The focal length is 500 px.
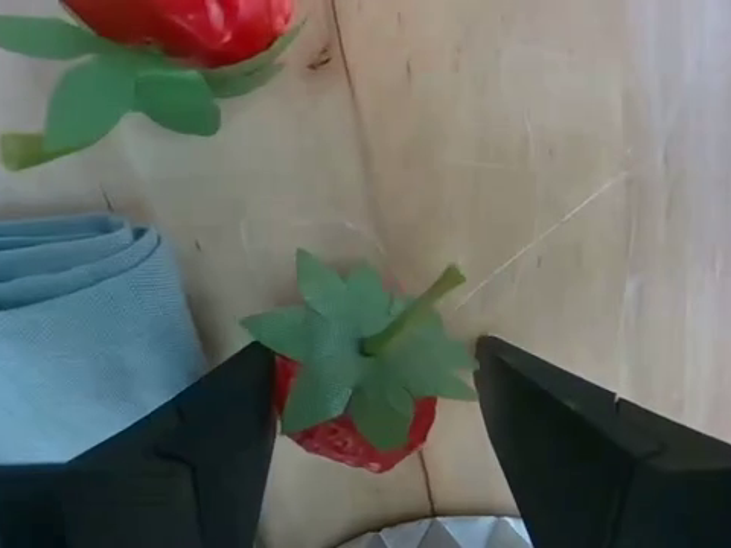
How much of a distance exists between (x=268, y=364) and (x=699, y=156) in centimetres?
8.5

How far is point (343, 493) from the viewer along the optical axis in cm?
12.6

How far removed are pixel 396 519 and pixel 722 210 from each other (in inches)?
4.03

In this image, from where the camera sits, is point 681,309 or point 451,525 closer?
point 681,309

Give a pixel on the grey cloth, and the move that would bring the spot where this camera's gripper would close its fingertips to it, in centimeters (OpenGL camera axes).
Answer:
(11,329), offset (-6.5, 0.9, 3.0)

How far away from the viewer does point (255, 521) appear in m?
0.085

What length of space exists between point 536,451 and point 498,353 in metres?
0.020

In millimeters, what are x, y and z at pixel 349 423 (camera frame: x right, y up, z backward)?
(-3, -27, -90)

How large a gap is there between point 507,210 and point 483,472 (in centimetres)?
6.7

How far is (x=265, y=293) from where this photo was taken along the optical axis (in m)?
0.102

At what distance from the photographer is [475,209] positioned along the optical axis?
93 millimetres

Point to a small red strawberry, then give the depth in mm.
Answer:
[354,399], 90 mm

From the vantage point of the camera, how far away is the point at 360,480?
0.408 feet

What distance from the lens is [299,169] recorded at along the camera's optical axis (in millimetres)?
91

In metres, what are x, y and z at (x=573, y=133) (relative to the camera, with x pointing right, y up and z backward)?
(0.036, 0.025, -0.087)

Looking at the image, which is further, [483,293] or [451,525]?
[451,525]

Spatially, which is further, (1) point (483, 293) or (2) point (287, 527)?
(2) point (287, 527)

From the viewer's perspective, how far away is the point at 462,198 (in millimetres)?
93

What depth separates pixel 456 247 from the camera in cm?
9.7
